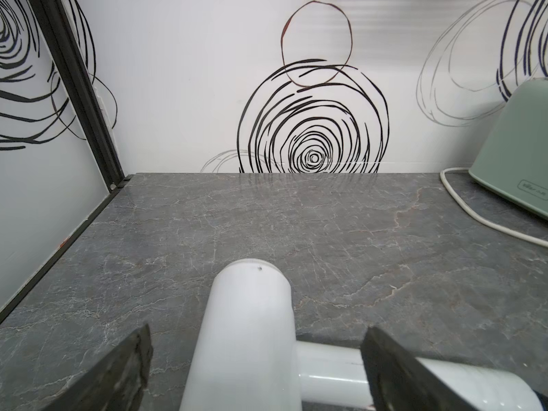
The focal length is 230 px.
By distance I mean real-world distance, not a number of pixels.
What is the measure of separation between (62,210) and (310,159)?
472 millimetres

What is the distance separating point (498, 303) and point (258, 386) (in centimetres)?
27.8

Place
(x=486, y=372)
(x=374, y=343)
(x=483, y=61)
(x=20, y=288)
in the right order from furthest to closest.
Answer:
1. (x=483, y=61)
2. (x=20, y=288)
3. (x=486, y=372)
4. (x=374, y=343)

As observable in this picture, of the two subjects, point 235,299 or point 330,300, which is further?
point 330,300

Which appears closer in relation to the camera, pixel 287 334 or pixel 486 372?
pixel 287 334

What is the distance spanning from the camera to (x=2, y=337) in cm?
19.7

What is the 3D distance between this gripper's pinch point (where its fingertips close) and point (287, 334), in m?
0.08

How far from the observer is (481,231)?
356 millimetres

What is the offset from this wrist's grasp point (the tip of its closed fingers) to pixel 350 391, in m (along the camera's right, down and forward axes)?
(0.059, 0.067, 0.066)

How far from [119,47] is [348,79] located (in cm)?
40.9

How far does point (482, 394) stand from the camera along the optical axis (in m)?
0.17

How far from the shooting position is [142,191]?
405 mm

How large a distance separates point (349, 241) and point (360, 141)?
25.9 cm

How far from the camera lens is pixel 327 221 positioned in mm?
358

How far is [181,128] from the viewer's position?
0.46 metres

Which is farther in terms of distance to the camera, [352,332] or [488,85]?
[488,85]

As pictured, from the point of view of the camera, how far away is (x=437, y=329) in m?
0.23

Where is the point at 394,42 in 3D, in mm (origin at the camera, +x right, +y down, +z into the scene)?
(204, -260, 414)

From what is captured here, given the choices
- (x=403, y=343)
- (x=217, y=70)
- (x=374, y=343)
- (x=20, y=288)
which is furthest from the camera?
(x=217, y=70)

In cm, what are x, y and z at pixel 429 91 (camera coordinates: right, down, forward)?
(29.0, -20.1, 46.1)

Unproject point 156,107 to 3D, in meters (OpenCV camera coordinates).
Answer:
(-0.231, -0.179, 0.432)

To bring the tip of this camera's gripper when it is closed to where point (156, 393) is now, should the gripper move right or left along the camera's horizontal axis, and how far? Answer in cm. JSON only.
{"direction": "left", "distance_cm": 8.7}

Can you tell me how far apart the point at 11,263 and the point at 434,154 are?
759 mm

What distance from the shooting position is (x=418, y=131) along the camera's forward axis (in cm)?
49.9

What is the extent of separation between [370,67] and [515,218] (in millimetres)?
323

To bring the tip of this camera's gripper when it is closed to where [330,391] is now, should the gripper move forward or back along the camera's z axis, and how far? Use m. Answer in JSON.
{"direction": "forward", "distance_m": 0.065}

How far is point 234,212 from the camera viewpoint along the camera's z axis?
367 mm
